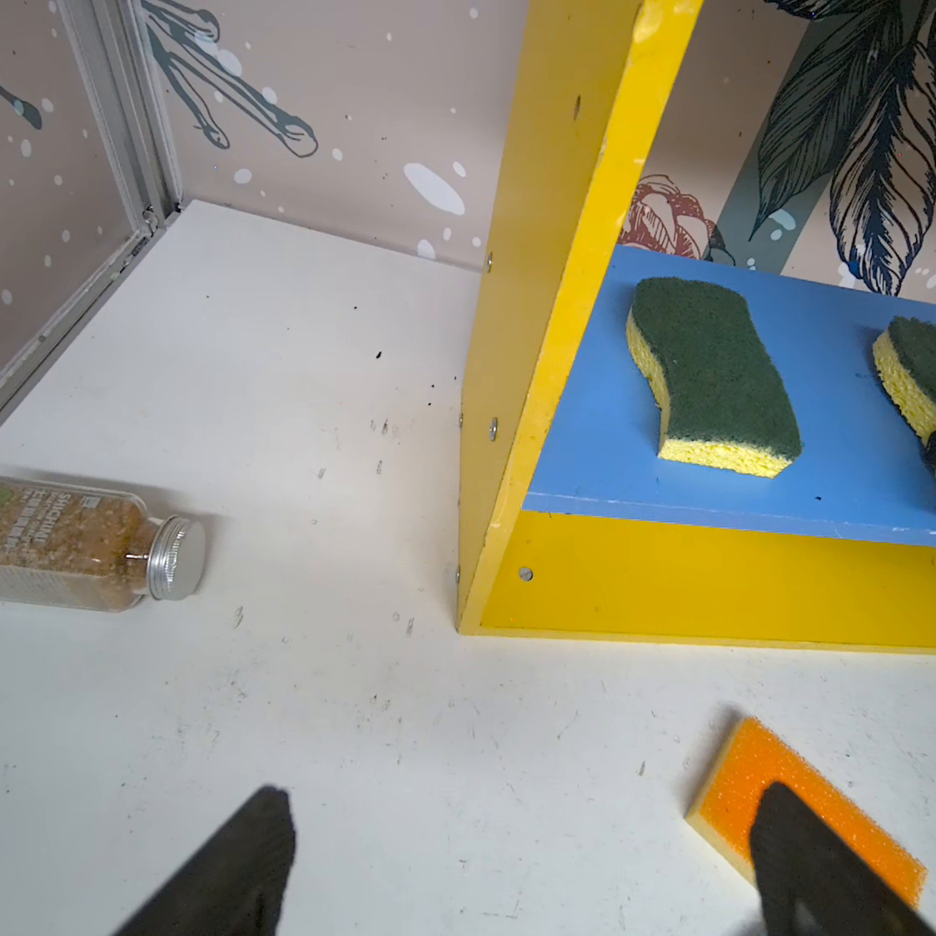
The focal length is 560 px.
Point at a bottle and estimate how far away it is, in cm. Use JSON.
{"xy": [13, 539], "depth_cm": 27.7}
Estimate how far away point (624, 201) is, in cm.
14.6
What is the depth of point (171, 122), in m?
0.526
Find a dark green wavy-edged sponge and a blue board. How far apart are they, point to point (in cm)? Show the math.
Dark green wavy-edged sponge: pixel (729, 425), depth: about 26.4 cm
Blue board: pixel (857, 490), depth: about 29.0 cm
Difference in the image plane: about 8.1 cm
Depth difference = 29.0 - 26.4 = 2.6 cm
Straight-line distance = sqrt(difference in the image plane^2 + depth difference^2) = sqrt(8.1^2 + 2.6^2) = 8.5 cm
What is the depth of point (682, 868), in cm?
30.4
